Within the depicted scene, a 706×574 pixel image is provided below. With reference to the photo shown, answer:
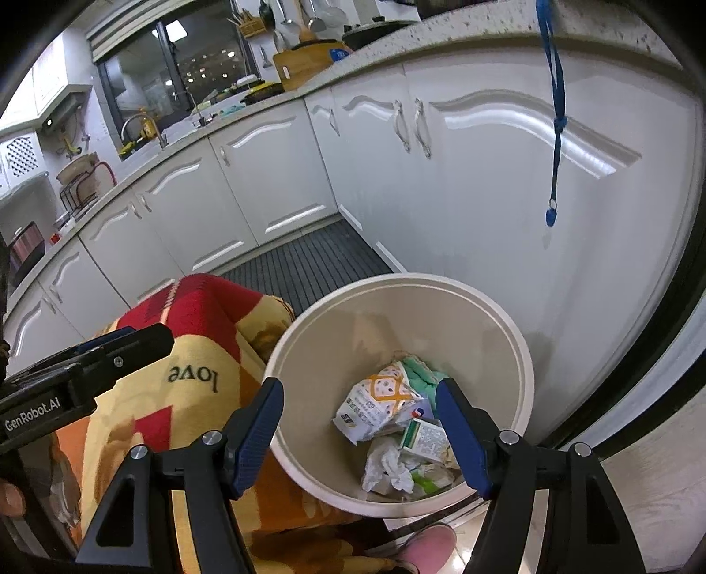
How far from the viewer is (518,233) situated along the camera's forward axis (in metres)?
0.30

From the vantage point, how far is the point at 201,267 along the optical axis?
1.30 m

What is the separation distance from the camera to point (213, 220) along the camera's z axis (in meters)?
1.18

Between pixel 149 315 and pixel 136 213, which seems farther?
pixel 136 213

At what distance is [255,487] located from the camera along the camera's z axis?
0.19m

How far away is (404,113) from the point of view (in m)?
0.39

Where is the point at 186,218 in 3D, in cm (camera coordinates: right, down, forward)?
(-83.7, -47.4, 110.9)

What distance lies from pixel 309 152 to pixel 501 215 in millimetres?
1126

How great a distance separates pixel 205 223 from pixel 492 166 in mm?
1317

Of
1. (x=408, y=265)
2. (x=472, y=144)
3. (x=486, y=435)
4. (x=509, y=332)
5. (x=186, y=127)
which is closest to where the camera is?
(x=486, y=435)

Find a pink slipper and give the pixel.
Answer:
(428,543)

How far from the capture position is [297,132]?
3.448 ft

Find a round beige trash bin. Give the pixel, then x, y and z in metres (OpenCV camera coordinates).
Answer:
(524, 353), at (0.158, 0.037, 0.215)

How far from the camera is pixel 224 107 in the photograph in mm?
1163

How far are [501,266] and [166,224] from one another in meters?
1.42

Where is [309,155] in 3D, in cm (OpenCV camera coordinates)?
(-22.0, -76.7, 114.7)

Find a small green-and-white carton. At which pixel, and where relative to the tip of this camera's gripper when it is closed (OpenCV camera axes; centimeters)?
[426, 439], offset (9.9, 14.0, 21.4)

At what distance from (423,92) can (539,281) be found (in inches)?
13.02

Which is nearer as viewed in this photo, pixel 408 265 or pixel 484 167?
pixel 484 167

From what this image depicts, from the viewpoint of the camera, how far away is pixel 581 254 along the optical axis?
20.8 cm
